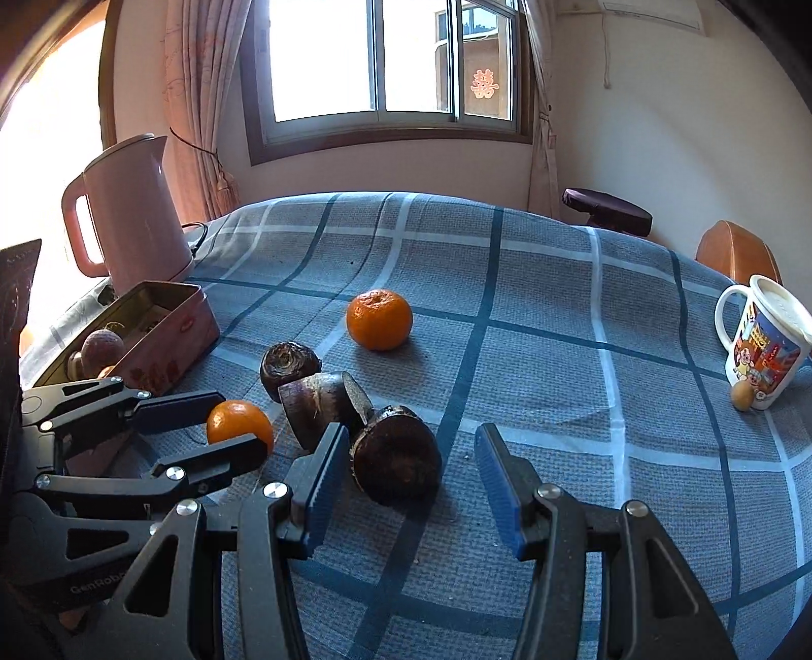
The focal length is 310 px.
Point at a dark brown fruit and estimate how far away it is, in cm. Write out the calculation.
Location: (396, 461)
Endpoints: (352, 469), (436, 443)
Apparent size = √((436 - 352)² + (469 - 443)²) = 88 px
Actual size ≈ 3.9 cm
Depth = focal length · actual size / apparent size = 310 · 3.9 / 88 = 13.7 cm
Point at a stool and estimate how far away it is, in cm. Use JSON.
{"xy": [615, 214], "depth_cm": 136.4}
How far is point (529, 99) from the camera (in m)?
1.499
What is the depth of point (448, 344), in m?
0.226
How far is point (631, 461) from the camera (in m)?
0.139
